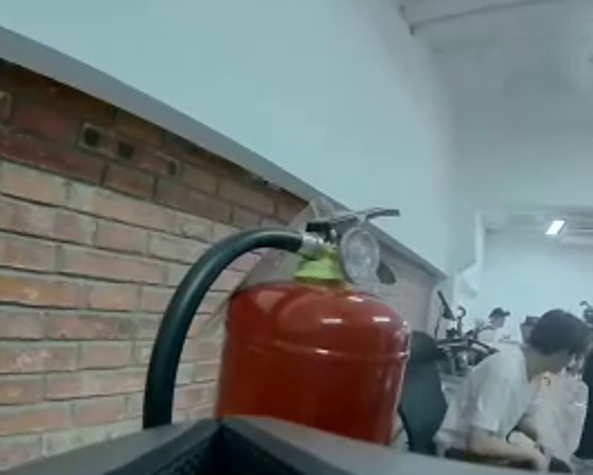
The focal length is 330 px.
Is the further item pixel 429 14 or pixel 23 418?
pixel 429 14

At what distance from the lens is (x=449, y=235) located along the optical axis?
290.1 cm

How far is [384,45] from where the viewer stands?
1518mm

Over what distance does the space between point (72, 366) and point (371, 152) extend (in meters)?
1.213

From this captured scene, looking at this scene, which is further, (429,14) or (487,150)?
(487,150)

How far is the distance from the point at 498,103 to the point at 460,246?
140.9cm

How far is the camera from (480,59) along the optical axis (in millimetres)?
2547

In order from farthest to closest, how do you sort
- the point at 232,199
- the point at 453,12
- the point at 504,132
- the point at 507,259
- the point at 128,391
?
the point at 507,259, the point at 504,132, the point at 453,12, the point at 232,199, the point at 128,391

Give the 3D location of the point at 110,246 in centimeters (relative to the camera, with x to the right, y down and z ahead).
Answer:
(-35.0, 1.5, 57.2)

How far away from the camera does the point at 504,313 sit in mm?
4340

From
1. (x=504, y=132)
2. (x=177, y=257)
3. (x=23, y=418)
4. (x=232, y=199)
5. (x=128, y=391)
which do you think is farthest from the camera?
(x=504, y=132)

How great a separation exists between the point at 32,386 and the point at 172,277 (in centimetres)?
36.4

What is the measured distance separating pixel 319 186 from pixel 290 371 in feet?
2.686

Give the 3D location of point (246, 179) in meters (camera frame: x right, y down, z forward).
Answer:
(-0.134, -0.160, 0.908)

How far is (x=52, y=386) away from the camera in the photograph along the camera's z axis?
0.463m

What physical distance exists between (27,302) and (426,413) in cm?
172.1

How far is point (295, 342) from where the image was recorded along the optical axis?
185mm

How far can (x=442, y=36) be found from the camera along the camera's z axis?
2381 mm

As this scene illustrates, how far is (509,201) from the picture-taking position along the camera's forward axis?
319.2 cm

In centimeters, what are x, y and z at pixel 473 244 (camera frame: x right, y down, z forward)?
(175.2, 5.5, 327.7)

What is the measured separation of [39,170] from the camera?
0.451 m

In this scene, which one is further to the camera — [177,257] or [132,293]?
[177,257]

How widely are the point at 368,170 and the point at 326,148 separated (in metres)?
0.345
